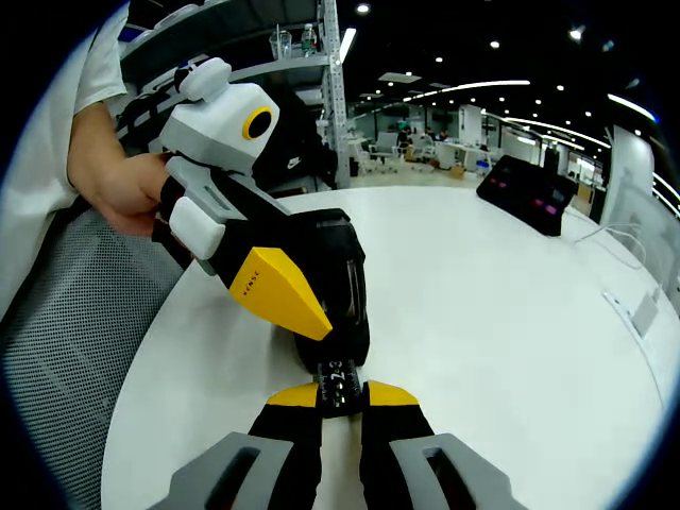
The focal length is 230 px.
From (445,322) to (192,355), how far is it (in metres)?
0.22

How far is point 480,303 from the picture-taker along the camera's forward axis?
184 millimetres

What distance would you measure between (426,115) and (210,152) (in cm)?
606.5

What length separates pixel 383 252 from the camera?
0.891ft

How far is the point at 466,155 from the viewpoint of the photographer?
3537 mm

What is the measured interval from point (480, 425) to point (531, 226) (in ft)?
1.32

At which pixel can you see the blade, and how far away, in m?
(341, 374), 0.123 m

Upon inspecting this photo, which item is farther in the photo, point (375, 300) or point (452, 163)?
point (452, 163)

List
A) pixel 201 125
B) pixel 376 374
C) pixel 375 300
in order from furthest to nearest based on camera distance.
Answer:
pixel 375 300, pixel 376 374, pixel 201 125

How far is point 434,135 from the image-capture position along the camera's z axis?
4.42 meters

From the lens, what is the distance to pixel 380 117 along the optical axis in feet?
15.09

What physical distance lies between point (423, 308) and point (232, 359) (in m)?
0.17

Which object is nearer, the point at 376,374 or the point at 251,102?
the point at 251,102

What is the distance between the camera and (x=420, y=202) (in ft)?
1.39

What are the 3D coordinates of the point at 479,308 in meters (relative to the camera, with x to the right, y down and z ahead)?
(0.128, 0.037, 0.179)

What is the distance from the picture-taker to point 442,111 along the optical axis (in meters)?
4.26

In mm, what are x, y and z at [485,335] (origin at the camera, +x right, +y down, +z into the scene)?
(119, 55, 154)

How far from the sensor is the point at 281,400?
0.08m
